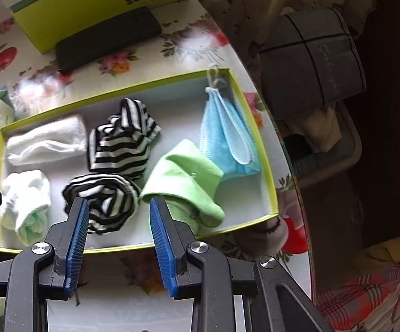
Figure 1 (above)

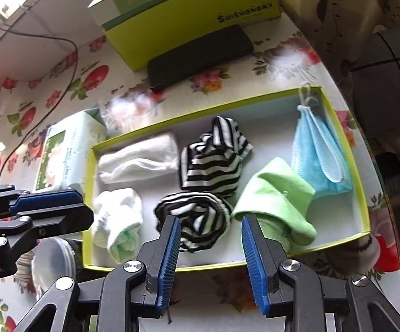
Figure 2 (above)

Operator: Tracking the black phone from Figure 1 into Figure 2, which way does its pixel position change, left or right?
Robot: right
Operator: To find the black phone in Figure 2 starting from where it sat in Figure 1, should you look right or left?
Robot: right
